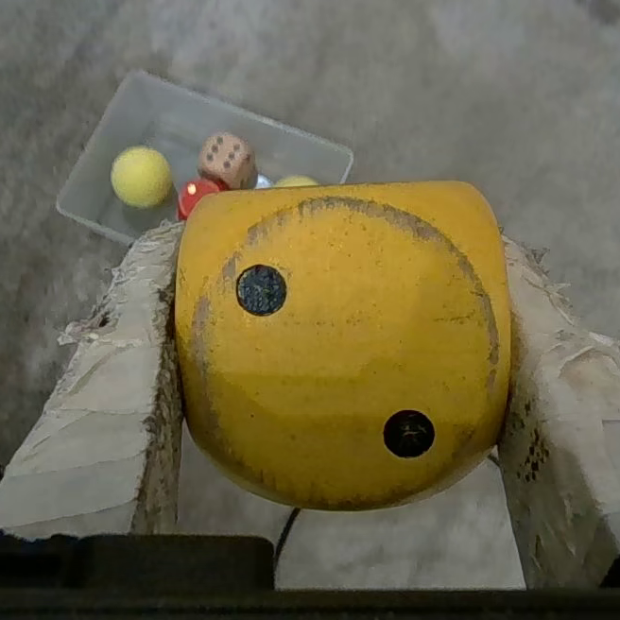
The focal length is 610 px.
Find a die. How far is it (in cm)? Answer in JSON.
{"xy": [225, 158], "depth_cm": 64.5}
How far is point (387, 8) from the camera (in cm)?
74.7
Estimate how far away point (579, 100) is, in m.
0.70
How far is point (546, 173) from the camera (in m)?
0.68
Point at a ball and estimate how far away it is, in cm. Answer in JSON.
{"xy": [141, 177], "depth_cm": 63.8}
